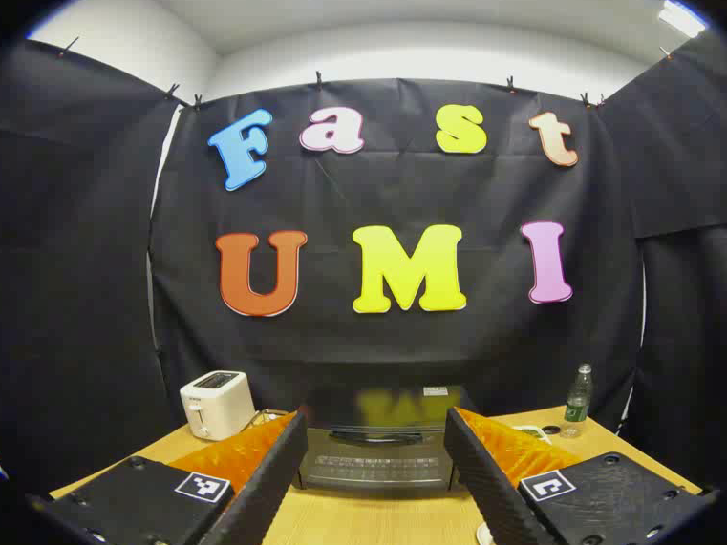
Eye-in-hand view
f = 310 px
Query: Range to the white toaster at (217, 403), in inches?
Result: 21.3 in
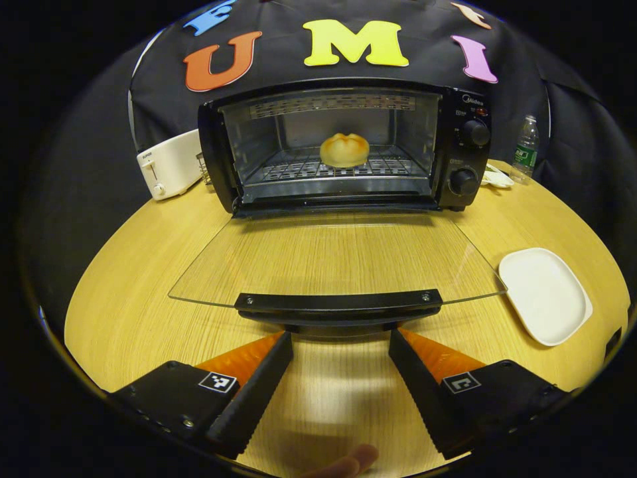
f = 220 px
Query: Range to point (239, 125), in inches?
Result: 8.7 in
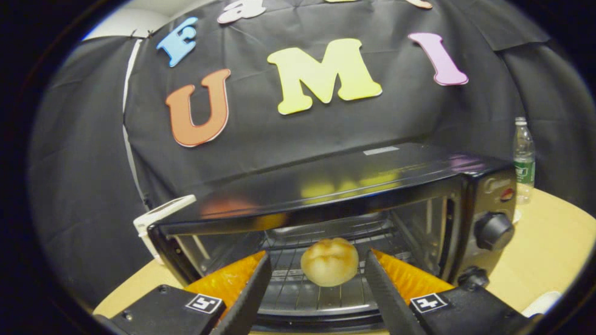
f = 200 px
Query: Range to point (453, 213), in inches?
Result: 4.5 in
